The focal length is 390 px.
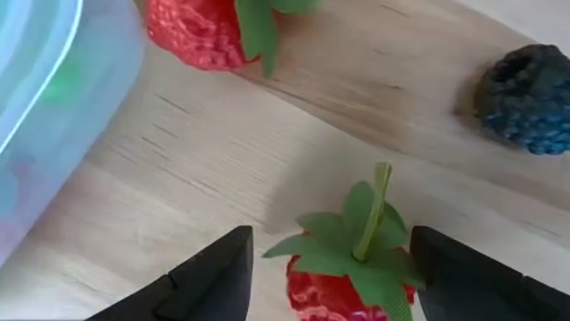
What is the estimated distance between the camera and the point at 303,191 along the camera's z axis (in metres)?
0.111

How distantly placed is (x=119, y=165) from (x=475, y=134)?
10.3 cm

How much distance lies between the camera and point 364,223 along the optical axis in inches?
3.89

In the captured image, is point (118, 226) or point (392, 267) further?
point (118, 226)

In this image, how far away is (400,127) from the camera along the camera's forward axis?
0.105 m

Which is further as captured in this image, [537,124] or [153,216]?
[153,216]

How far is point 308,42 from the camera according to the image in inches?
4.22

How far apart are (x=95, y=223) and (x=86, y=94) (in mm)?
39

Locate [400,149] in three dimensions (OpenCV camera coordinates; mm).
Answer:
(32, -3, 106)

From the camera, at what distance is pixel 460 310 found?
0.252 feet

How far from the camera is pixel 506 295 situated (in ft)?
0.210

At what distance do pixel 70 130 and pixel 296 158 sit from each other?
2.64 inches

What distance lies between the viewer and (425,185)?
0.346 feet

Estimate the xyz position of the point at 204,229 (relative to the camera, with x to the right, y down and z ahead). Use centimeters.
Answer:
(-2.4, 2.1, 11.7)

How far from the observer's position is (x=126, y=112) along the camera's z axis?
117 mm

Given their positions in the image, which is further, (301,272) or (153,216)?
(153,216)

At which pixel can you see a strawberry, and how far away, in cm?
[346, 273], 9.0 cm

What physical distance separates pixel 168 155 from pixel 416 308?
0.086 meters
